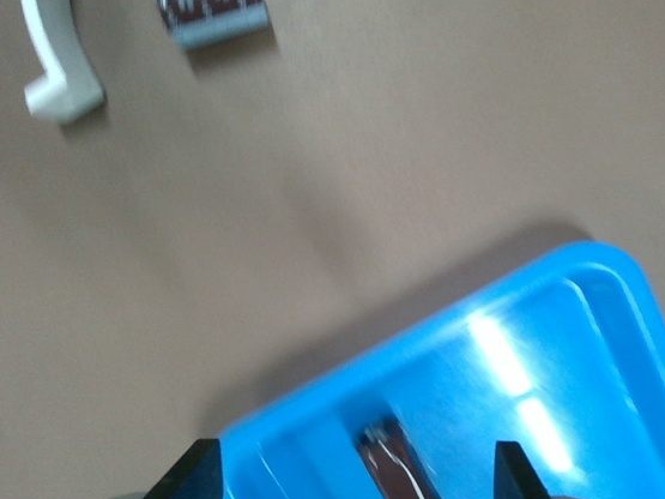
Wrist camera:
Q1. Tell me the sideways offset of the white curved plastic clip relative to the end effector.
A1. 141 mm left

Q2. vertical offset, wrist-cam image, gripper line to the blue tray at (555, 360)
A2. 10 mm up

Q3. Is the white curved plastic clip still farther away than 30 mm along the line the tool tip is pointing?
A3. Yes

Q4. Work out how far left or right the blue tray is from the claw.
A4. 112 mm right

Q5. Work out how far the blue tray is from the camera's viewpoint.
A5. 280 mm

